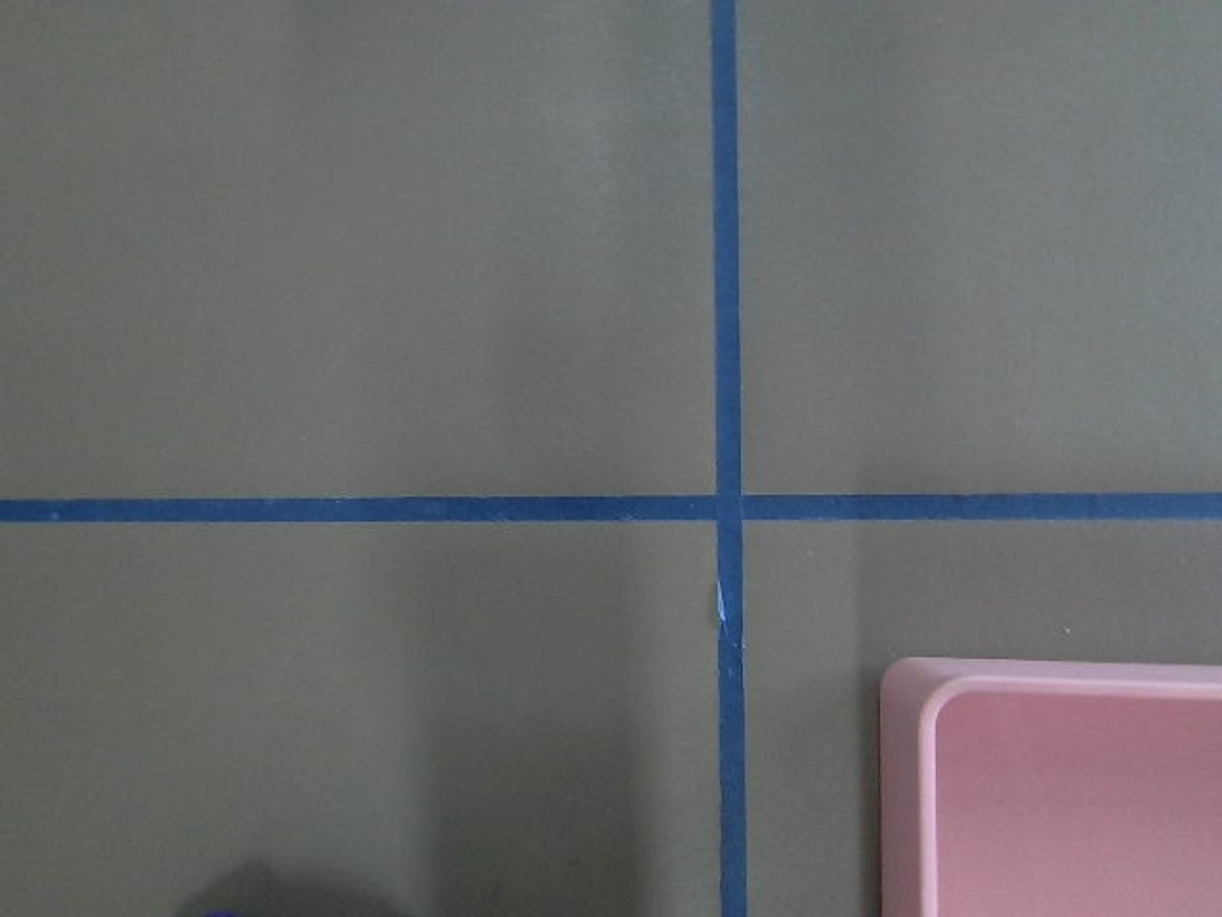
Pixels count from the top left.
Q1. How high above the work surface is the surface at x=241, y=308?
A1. Its height is 0.0 cm.

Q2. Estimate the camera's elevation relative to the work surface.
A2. It's 36.0 cm up.

